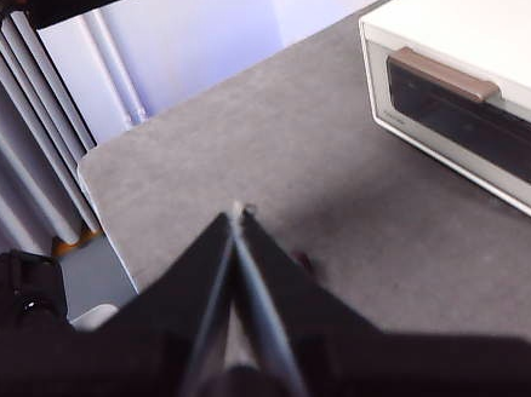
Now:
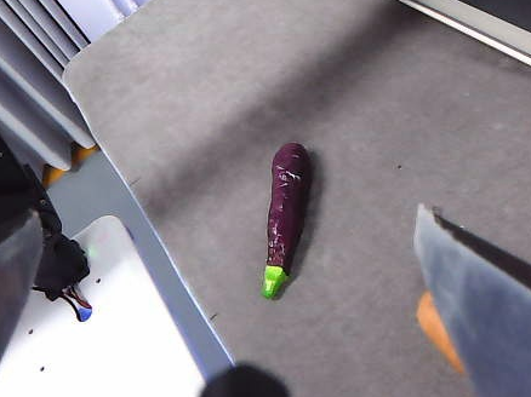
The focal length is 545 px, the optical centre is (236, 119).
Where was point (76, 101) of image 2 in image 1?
[88, 190]
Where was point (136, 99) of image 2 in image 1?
[148, 195]
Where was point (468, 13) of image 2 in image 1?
[462, 155]
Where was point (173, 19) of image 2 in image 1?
[191, 127]
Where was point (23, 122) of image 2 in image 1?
[12, 209]
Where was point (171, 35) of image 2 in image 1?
[187, 141]
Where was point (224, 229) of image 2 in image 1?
hidden
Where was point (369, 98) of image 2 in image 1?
[369, 220]
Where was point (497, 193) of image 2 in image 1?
[486, 320]
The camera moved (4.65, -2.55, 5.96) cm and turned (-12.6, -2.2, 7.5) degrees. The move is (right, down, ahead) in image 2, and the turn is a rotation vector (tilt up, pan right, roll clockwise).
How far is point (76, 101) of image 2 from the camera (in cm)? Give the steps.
Match in image 1: (88, 190)
Lens distortion: small
Corrected for the turn = (88, 190) rotated by (12.6, 2.2, -7.5) degrees = (114, 87)
Parallax in x = 114 - 76 = 38 px
Pixels from centre = 114 - 236 = -122 px
Depth = (focal length * move right - pixels from centre * move ahead) / parallax = (545 * 4.65 - (-122) * 5.96) / 38 = (2534.25 - (-727.12)) / 38 = 3261.37 / 38 = 85.8 cm
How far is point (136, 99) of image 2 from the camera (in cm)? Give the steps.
Match in image 1: (148, 195)
Lens distortion: small
Corrected for the turn = (148, 195) rotated by (12.6, 2.2, -7.5) degrees = (173, 84)
Parallax in x = 173 - 136 = 37 px
Pixels from centre = 173 - 236 = -63 px
Depth = (focal length * move right - pixels from centre * move ahead) / parallax = (545 * 4.65 - (-63) * 5.96) / 37 = (2534.25 - (-375.48)) / 37 = 2909.73 / 37 = 78.6 cm
